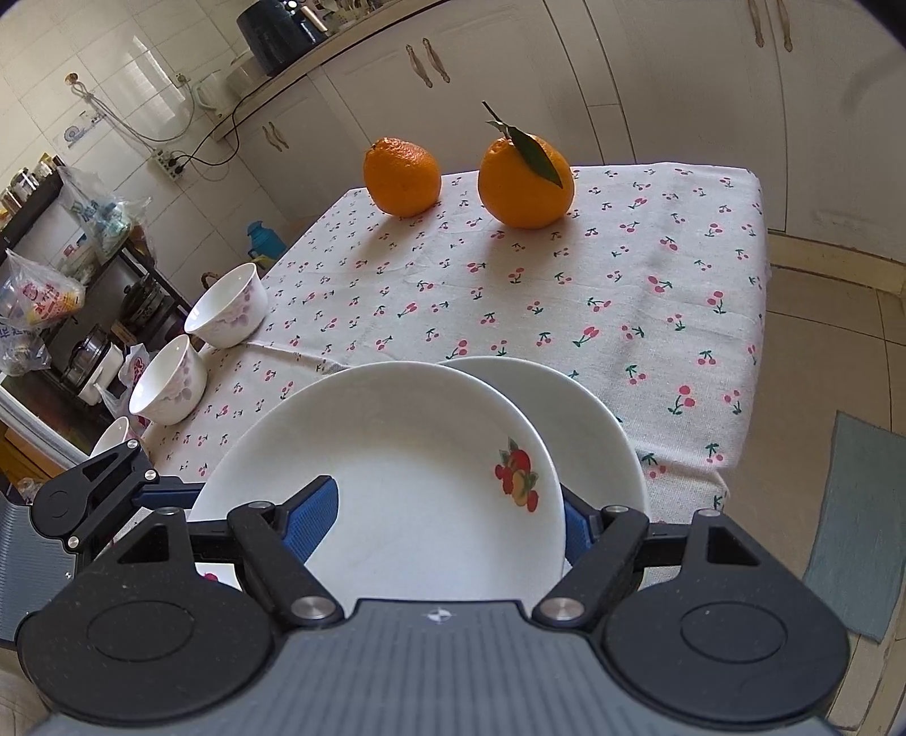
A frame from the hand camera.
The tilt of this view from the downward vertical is 46 deg.
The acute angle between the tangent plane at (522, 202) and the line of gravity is 0 deg.
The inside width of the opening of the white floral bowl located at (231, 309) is 4 inches.
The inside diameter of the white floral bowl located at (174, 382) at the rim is 4 inches.
